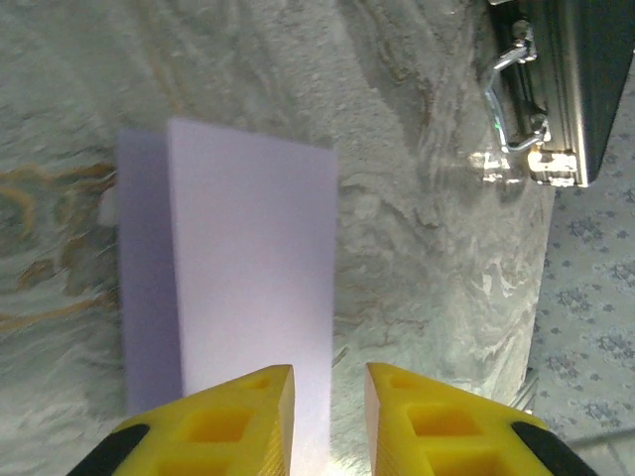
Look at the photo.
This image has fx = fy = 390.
<question>From this vantage point, how far off is the surface at (75, 239)? A rough figure will do. Tell me briefly.</question>
<answer>The surface at (75, 239) sits about 0.12 m away.</answer>
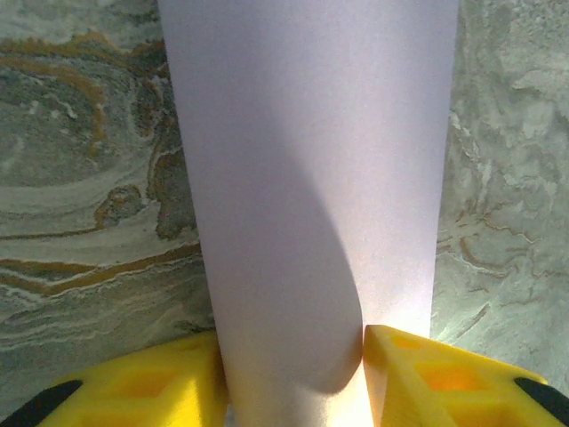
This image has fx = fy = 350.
<question>From this vantage point, how far off is the surface at (544, 254)? A rough figure will do. Tell me briefly.</question>
<answer>The surface at (544, 254) sits about 0.18 m away.</answer>
